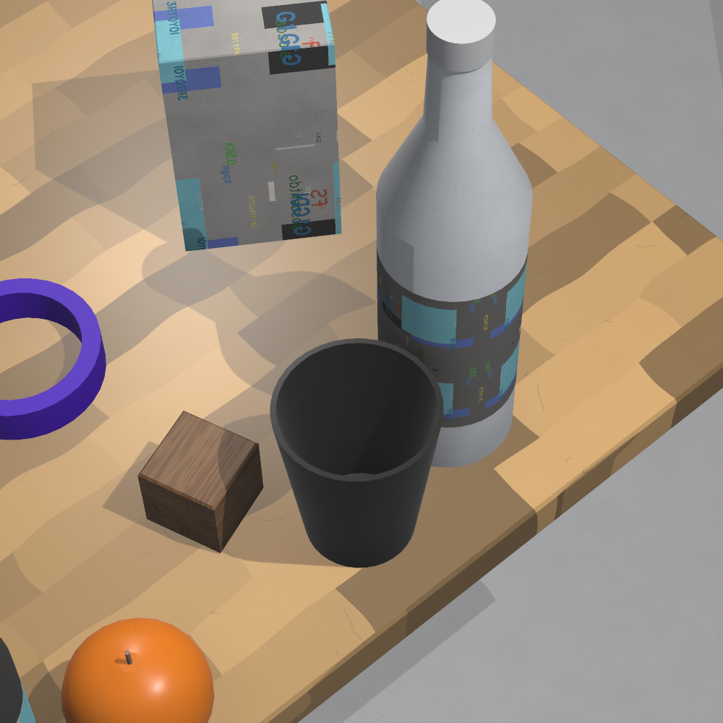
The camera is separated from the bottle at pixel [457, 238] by 859 mm.
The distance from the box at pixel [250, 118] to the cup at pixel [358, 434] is 189 mm.
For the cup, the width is 81 mm.
